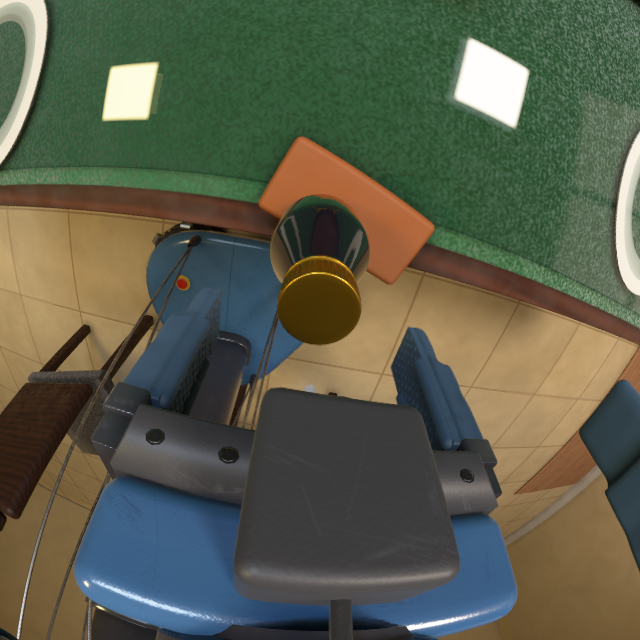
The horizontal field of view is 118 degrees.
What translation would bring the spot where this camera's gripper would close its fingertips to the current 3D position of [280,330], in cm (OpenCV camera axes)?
(-11.6, 2.6, 77.7)

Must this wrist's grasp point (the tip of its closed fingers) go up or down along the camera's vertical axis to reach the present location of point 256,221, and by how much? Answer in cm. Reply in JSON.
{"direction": "up", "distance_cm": 9.5}

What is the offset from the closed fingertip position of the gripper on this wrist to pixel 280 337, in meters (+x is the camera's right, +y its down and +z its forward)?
(-0.117, 0.048, 0.790)

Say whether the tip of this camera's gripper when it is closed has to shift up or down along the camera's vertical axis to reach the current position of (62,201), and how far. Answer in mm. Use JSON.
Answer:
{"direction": "up", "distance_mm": 137}

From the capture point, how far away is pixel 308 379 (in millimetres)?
1393

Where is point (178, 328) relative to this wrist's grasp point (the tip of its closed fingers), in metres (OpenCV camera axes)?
(-0.050, -0.002, -0.047)

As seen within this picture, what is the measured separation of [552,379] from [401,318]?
1102 millimetres

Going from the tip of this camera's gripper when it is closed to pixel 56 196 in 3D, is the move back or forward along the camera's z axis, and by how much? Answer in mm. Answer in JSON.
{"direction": "forward", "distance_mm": 81}

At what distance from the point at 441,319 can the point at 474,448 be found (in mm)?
1227

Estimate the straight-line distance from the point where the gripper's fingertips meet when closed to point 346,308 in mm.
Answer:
29

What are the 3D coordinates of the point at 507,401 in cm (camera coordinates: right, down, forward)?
(106.7, 46.4, 150.4)

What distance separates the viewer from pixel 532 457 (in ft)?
6.135

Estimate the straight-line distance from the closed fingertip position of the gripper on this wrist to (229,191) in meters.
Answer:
0.163

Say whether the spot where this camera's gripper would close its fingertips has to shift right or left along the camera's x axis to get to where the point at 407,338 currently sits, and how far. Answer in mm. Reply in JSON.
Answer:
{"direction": "right", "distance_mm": 48}

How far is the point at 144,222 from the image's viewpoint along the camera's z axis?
3.318ft

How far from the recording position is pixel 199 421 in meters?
0.068

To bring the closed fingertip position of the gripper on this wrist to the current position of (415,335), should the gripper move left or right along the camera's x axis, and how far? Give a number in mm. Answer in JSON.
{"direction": "right", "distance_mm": 51}

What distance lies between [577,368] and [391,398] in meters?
1.200

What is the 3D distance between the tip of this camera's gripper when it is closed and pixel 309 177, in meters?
0.136

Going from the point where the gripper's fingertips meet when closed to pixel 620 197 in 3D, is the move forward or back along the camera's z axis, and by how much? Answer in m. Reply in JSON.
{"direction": "forward", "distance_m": 0.059}
